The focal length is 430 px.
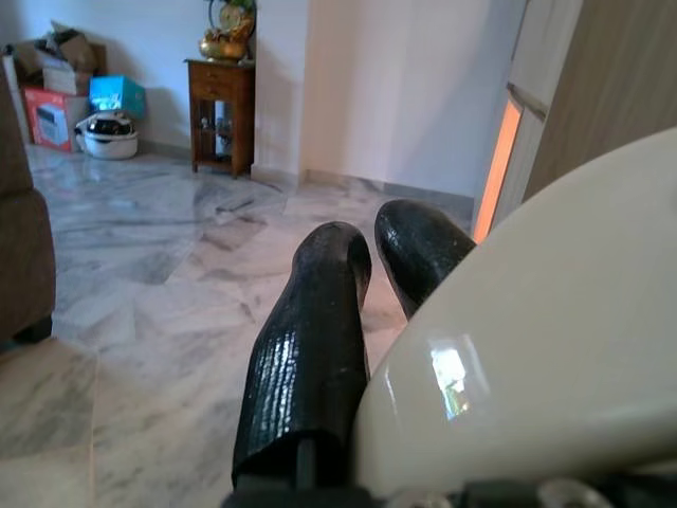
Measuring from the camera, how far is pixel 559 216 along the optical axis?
7.3 cm

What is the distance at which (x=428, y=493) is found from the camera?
62 millimetres

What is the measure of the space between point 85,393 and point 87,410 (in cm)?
5.9

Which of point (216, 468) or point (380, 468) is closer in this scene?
point (380, 468)

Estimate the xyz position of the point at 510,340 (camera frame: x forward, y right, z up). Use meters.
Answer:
(0.064, 0.026, -0.014)

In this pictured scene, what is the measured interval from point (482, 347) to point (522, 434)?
1.4 centimetres

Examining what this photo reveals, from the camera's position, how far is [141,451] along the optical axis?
91.9 centimetres

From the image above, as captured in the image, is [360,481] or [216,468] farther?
[216,468]

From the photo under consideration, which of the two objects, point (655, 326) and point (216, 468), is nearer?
point (655, 326)

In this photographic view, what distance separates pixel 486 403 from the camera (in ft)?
0.201

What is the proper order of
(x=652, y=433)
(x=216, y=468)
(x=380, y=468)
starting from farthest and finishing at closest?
(x=216, y=468), (x=380, y=468), (x=652, y=433)

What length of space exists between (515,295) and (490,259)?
0.011 metres

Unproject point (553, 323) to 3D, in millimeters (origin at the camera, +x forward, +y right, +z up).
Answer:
(61, 31, -11)

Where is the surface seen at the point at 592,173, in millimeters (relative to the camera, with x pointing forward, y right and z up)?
(77, 46, 13)

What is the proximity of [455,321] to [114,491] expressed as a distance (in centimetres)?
101.4

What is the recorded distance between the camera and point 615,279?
59 millimetres

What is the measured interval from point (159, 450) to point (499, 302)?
104.5cm

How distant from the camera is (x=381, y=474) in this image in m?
0.070

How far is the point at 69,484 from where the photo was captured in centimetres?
85.0

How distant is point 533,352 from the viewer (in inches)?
2.39

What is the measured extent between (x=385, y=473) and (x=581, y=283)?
4.2cm

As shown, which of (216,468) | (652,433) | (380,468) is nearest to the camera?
(652,433)

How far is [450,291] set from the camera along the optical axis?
0.266 ft
